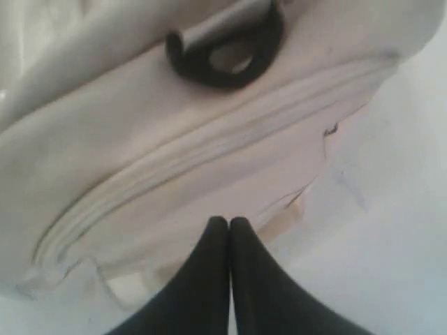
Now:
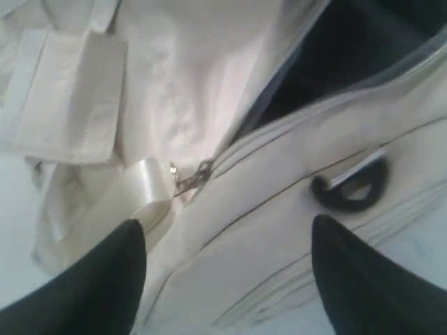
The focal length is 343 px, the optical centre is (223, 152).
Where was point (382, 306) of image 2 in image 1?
on the gripper
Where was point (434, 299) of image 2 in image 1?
on the gripper
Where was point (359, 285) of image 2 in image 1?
on the gripper
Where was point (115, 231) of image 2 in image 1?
on the gripper
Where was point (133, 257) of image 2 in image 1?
on the gripper
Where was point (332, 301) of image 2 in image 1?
on the gripper
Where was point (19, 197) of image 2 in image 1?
out of view
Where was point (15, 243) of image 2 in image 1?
out of view
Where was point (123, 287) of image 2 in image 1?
on the gripper
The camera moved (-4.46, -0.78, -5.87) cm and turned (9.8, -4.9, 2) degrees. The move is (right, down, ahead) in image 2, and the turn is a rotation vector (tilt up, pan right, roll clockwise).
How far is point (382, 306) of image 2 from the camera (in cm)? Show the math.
In image 1: it moves with the camera, so can't triangulate
Depth ≈ 7.1 cm
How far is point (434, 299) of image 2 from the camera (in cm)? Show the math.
In image 1: it moves with the camera, so can't triangulate
Depth ≈ 6.8 cm
